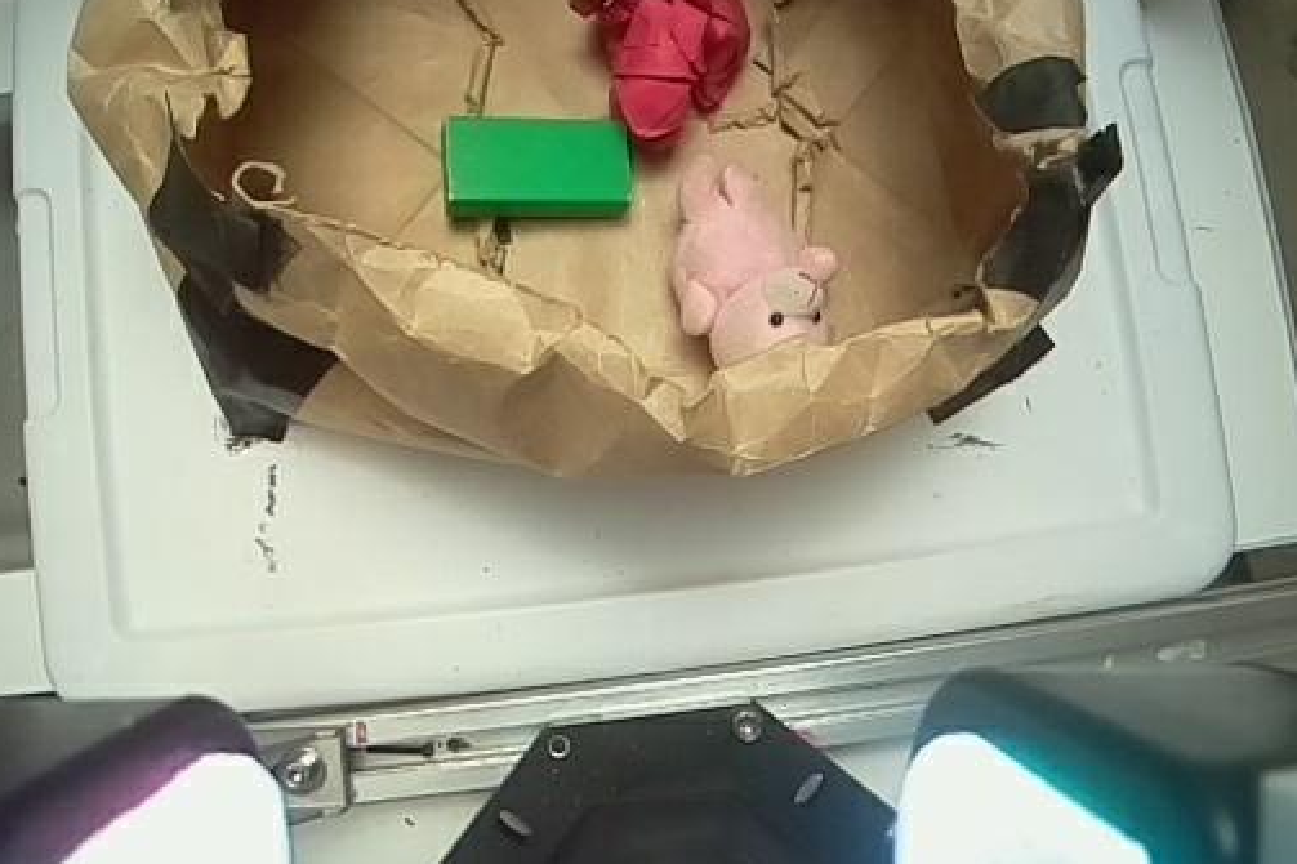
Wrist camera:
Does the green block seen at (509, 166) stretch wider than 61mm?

no

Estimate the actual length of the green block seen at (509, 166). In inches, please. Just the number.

2.5

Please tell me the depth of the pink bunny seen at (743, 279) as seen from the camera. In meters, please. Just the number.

0.273

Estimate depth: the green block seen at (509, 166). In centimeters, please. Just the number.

29.1

